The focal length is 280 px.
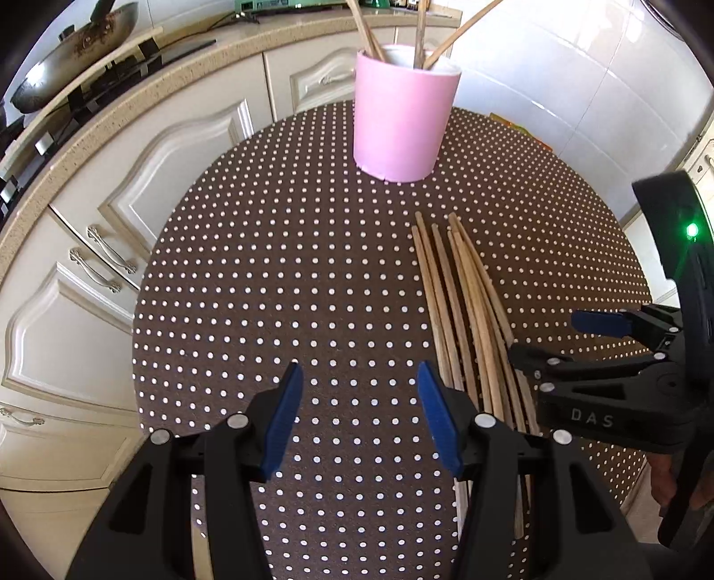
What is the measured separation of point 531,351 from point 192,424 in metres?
0.231

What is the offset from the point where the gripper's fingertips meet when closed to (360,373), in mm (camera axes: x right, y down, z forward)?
(1, 12, 41)

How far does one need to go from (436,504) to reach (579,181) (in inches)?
17.20

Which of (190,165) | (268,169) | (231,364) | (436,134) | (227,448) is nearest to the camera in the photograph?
(227,448)

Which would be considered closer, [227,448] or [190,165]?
[227,448]

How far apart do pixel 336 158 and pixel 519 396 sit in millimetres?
271

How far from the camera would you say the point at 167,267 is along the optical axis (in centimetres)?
19.6

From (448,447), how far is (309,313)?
133mm

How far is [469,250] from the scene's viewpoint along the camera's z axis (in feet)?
0.698

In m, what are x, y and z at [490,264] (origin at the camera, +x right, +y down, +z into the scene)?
(0.109, -0.030, 0.210)

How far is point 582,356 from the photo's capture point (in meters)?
0.178

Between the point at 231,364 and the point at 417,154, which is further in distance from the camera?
the point at 417,154

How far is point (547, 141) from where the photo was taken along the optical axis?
761mm

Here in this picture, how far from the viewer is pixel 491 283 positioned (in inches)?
7.80

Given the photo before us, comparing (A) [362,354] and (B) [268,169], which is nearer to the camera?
(A) [362,354]

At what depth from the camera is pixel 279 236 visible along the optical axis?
0.211 metres

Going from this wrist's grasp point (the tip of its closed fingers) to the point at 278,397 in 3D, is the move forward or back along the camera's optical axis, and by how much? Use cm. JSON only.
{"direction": "back", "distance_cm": 4.0}

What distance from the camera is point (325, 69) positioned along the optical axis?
0.439 m

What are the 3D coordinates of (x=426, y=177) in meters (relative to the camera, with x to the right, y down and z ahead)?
(0.067, -0.122, 0.248)

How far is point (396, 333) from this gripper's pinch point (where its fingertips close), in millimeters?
60

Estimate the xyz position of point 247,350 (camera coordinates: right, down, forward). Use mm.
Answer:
(-75, 34, 174)

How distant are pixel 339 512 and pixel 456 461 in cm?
11.6

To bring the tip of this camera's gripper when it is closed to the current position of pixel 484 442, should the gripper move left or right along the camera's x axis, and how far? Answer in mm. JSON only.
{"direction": "right", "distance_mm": 38}

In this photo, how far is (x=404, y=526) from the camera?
13.0 centimetres

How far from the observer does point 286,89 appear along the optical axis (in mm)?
411

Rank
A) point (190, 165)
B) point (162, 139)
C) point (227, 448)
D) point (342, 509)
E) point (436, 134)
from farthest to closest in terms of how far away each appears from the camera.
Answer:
point (190, 165), point (162, 139), point (436, 134), point (342, 509), point (227, 448)

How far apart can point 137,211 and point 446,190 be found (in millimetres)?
471
